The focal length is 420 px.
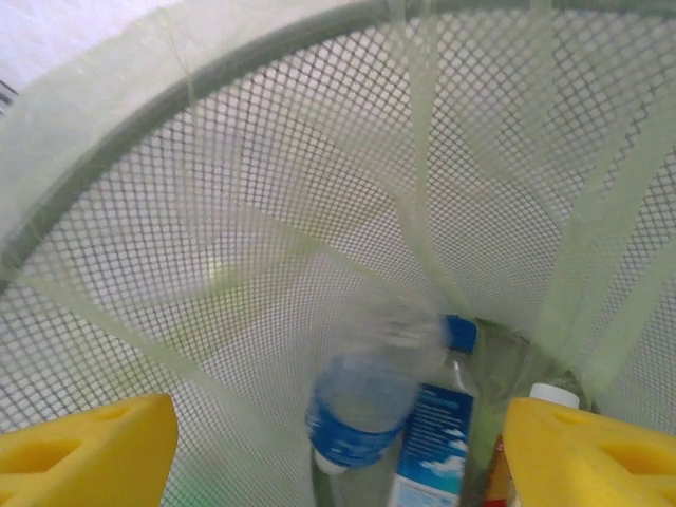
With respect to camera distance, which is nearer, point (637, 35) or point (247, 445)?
point (637, 35)

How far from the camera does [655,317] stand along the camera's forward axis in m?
0.17

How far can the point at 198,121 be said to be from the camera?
5.22 inches

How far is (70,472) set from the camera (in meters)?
0.06

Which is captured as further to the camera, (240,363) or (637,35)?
(240,363)

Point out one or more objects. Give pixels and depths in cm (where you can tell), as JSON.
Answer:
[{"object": "bin", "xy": [264, 211], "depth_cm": 17.4}, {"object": "clear blue-labelled bottle", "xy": [369, 397]}]

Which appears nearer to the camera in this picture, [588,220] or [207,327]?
[588,220]

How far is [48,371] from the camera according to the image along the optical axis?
0.451 feet

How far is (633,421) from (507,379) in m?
0.08

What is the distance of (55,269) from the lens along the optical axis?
13.2 cm

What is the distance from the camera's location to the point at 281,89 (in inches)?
5.18

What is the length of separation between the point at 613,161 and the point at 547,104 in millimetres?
27

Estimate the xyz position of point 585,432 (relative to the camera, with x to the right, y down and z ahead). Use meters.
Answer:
(0.043, 0.031, 0.072)

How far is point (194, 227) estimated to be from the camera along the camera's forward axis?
160mm

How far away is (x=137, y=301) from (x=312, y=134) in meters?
0.09

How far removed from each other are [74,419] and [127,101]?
91 millimetres

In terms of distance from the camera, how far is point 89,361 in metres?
0.15

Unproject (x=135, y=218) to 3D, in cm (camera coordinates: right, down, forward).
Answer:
(-7.0, -1.3, 14.3)
